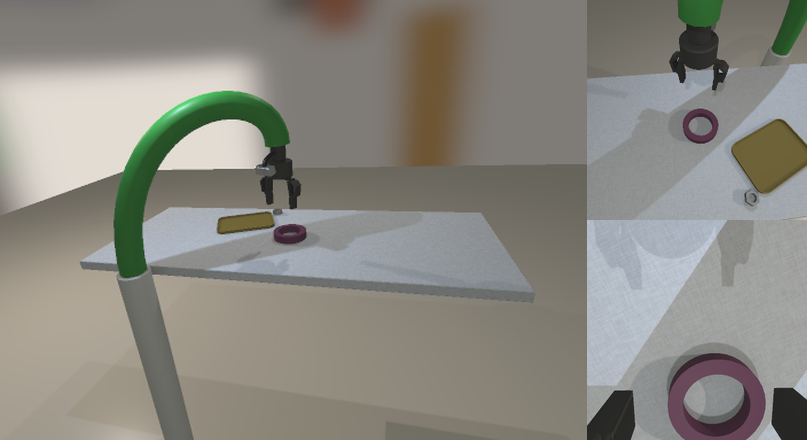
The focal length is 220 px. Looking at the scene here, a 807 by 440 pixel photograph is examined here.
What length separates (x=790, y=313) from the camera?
0.26m

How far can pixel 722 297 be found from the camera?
0.816ft

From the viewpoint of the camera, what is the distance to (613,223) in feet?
0.74

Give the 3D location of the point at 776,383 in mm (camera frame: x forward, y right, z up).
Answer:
(273, 96, -65)

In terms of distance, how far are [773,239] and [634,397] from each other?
242 mm

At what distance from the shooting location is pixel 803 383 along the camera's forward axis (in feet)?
0.91

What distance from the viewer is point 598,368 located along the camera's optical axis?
252 millimetres

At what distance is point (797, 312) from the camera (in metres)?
0.26

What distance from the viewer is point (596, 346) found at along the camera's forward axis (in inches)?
9.74

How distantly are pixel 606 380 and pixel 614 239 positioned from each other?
0.530ft

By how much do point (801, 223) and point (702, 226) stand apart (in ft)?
0.35

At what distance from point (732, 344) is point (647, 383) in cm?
11.3

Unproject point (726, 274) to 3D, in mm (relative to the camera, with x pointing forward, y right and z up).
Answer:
(244, 32, 62)

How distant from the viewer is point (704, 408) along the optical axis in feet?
0.89

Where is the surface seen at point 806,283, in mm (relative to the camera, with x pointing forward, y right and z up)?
(253, 122, 52)

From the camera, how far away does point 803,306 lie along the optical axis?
0.26 meters
